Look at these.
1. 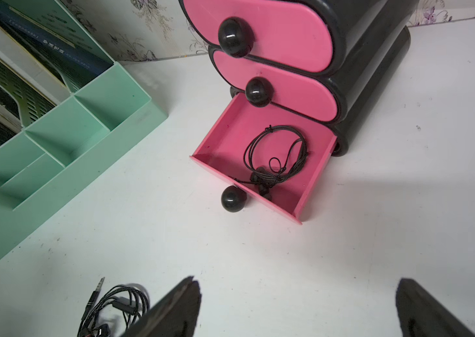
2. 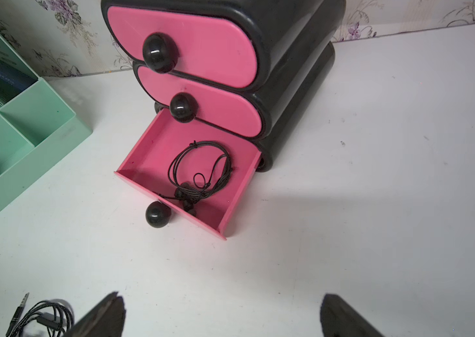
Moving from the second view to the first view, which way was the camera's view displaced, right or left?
Left
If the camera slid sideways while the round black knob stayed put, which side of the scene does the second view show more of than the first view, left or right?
Right
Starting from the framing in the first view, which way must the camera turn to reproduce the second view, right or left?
Right
